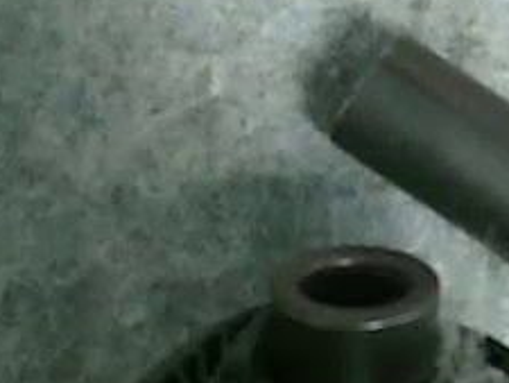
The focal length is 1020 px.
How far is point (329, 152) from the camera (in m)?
0.138
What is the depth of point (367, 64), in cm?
14.2
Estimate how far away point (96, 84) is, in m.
0.138
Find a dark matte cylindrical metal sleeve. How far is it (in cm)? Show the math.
Position in the image: (430, 128)
Endpoints: (433, 208), (504, 100)
Apparent size = sqrt((504 - 433)^2 + (208 - 100)^2) = 129 px
Real size ≈ 1.6 cm
Depth = focal length * real size / apparent size = 1020 * 1.6 / 129 = 12.7 cm
